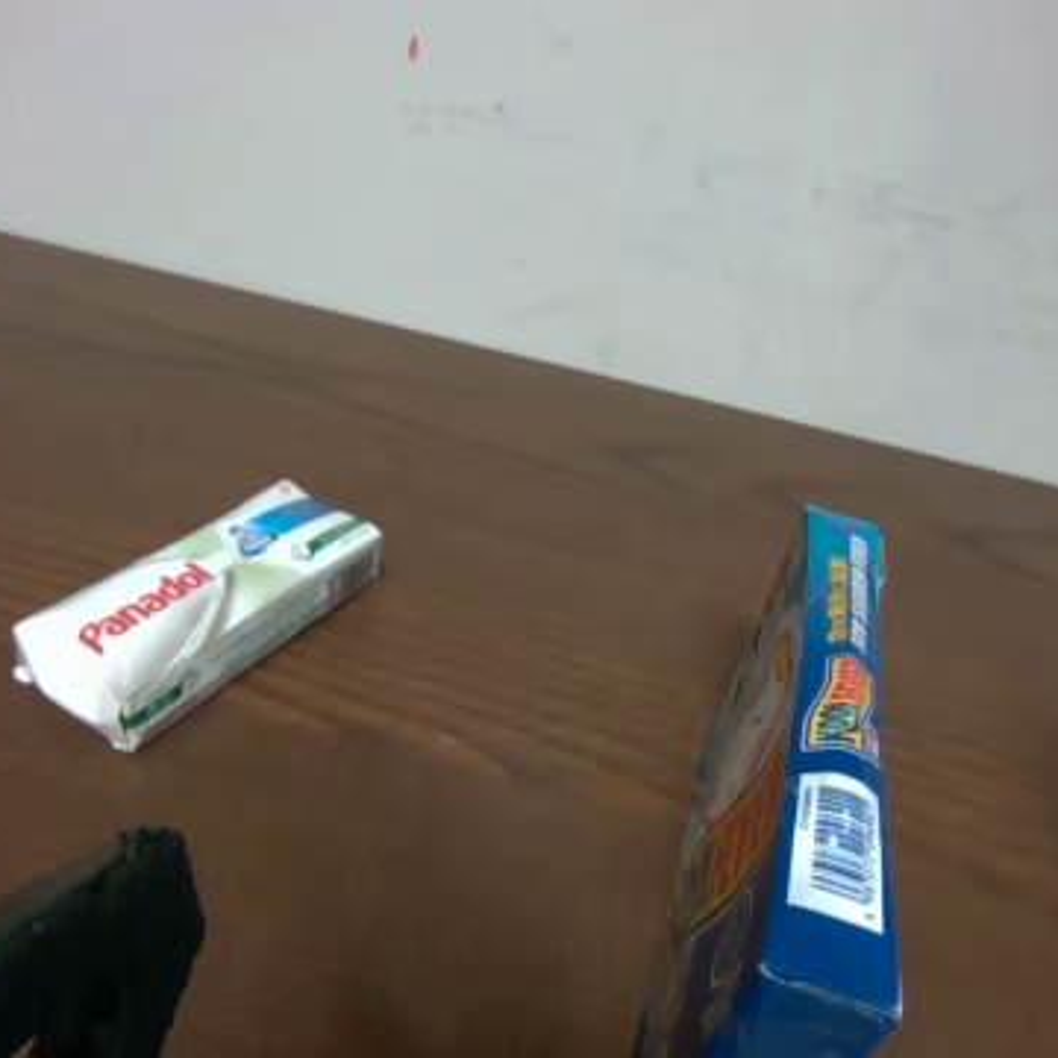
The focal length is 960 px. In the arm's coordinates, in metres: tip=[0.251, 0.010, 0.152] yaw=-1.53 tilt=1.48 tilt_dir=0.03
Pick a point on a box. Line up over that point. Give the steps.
Box: pixel (780, 959)
Going straight down, the gripper lands: below the image
Error right in the image ≈ 0.040 m
Error up in the image ≈ 0.034 m
Image right, in the arm's axes = (cos(yaw), sin(yaw)) = (cos(-1.53), sin(-1.53)) = (0.041, -0.999)
Image up, in the arm's axes = (-sin(yaw), cos(yaw)) = (0.999, 0.041)
Move = error right × image right + error up × image up = 0.040 × (0.041, -0.999) + 0.034 × (0.999, 0.041) = (0.036, -0.039) m
Goal = tip + move = (0.251, 0.010) + (0.036, -0.039) = (0.287, -0.029) m
Length of the move = √(0.036² + (-0.039)²) = 0.053 m
Lined up to begin with (within 0.02 m)? 0.053 ≥ 0.02, so no
